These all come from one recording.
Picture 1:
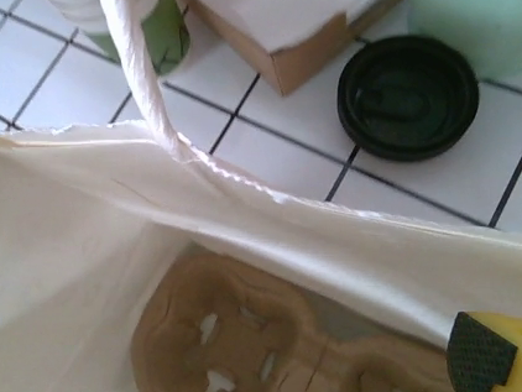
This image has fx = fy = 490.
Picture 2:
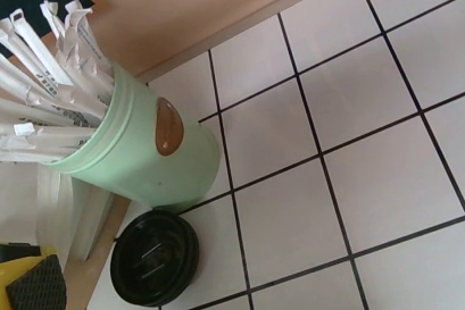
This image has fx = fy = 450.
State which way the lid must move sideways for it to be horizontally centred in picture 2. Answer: right
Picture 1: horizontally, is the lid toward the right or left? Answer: right
